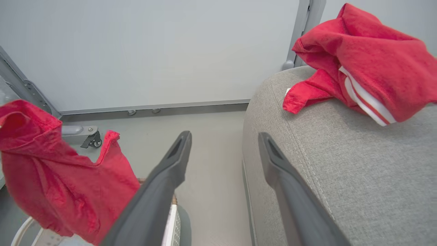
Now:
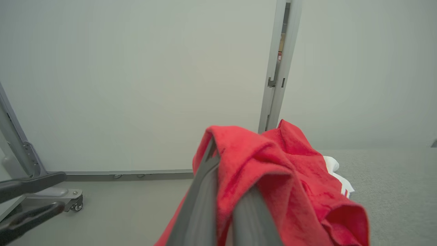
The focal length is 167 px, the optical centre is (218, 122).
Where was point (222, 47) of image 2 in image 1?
out of view
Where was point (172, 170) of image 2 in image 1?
[188, 103]
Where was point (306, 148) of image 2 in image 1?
[394, 31]
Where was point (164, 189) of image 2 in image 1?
[181, 123]
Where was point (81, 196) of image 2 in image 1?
[97, 132]
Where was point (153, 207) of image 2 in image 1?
[172, 140]
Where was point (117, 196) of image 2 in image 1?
[135, 131]
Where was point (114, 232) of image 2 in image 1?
[137, 164]
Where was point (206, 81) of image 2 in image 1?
out of view
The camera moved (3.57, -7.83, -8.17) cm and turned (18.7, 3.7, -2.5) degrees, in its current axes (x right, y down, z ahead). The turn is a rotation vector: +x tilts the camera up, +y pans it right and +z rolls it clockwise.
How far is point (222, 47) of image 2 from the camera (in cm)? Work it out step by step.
Match in image 1: out of view, so can't triangulate
Estimated depth ~ 55.6 cm
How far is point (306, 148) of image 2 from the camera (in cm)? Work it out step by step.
Match in image 1: (394, 31)
Lens distortion: too large to triangulate
Estimated depth ~ 29.6 cm
